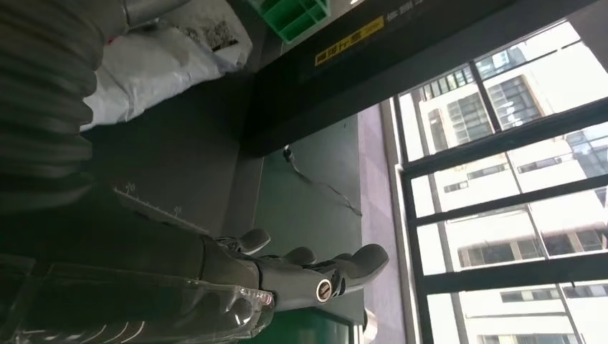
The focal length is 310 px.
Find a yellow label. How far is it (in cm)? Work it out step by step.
Location: (374, 26)
Endpoints: (316, 61), (384, 20)
Apparent size = sqrt((384 - 316)^2 + (61 - 20)^2) = 79 px
Actual size ≈ 8.5 cm
Depth = focal length * actual size / apparent size = 310 * 8.5 / 79 = 33.4 cm
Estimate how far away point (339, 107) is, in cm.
32.0
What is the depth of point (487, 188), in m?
2.265
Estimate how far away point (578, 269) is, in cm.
178.8
